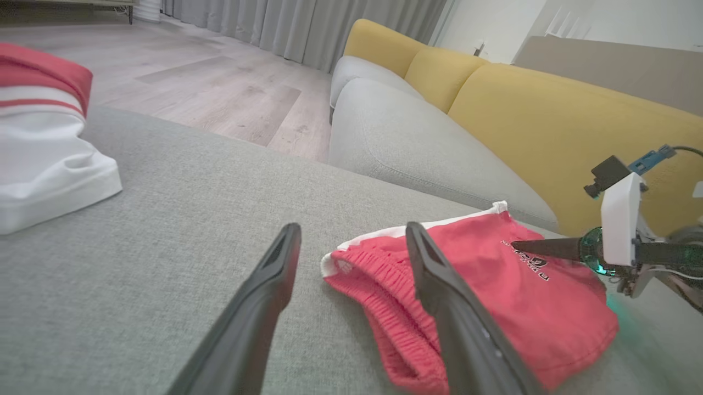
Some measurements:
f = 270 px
Q1. Tell me the distance between the camera and the elastic waistband at (379, 297).
A1. 6.2in or so.

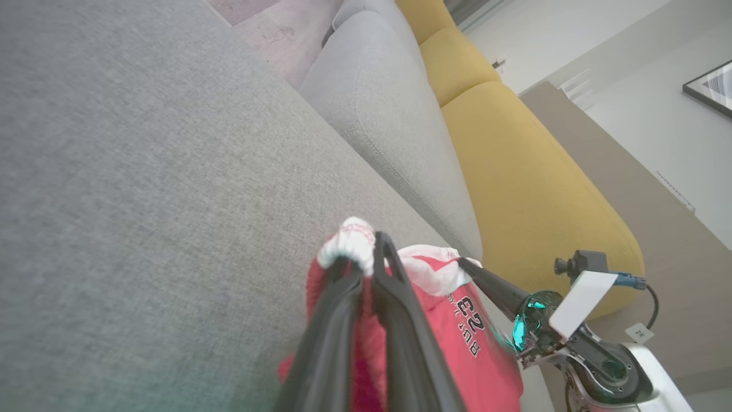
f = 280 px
Q2. Tell me the distance between the camera and the surface at (659, 74).
A2. 56.2in or so.

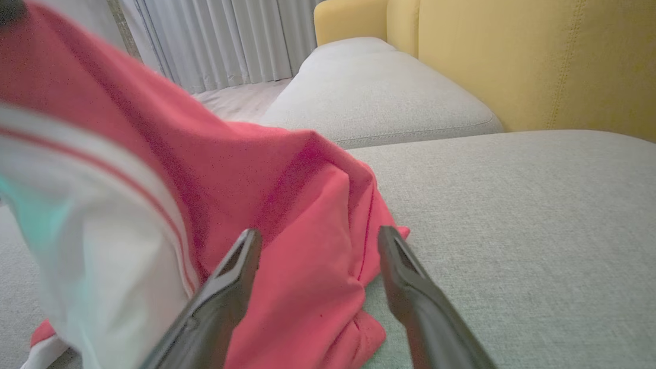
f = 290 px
Q3. Tell me the distance between the camera and the surface at (143, 126).
A3. 5.0in or so.

